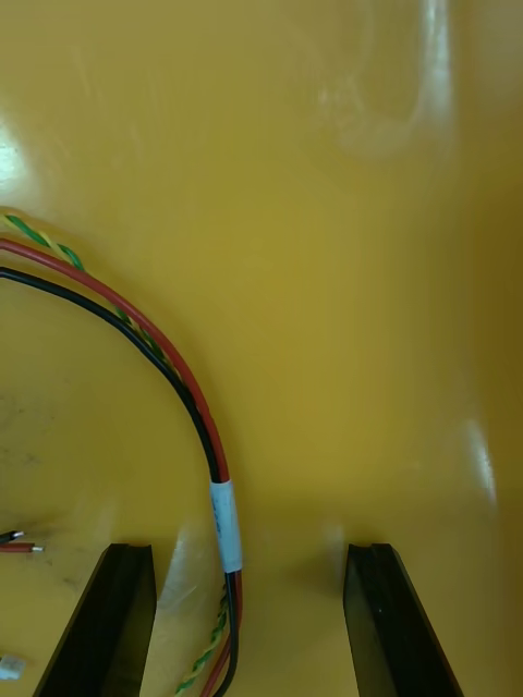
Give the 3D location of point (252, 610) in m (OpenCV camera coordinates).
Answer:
(0.000, 0.063, 0.103)

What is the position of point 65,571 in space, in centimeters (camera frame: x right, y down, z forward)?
(-4.3, 5.2, 9.9)

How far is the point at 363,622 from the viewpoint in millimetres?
84

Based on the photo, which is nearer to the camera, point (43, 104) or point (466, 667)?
point (43, 104)

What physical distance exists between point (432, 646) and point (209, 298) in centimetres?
7.3

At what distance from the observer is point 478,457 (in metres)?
0.09

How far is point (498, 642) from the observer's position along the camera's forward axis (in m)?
0.11

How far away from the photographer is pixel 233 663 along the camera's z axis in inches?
4.08

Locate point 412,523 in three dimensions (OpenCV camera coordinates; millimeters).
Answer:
(36, 40, 97)

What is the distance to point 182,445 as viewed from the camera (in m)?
0.09

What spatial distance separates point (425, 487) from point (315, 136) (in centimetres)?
7.5

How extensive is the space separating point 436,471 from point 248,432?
0.04 meters

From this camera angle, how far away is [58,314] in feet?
0.27

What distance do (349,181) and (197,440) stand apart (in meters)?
0.06

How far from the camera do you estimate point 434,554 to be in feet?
0.33

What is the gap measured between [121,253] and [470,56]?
68 millimetres

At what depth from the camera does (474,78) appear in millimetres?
72

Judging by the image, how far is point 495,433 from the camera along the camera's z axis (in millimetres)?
90

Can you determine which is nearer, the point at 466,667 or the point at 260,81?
the point at 260,81

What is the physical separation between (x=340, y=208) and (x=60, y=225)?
5.1 cm

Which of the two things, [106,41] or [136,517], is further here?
[136,517]
